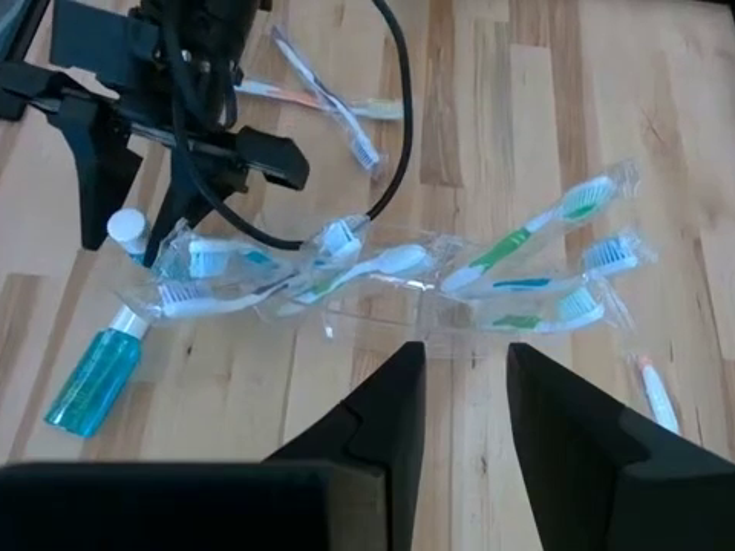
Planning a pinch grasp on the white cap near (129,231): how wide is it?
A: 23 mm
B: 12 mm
A
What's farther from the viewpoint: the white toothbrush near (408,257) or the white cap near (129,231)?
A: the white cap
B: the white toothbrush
A
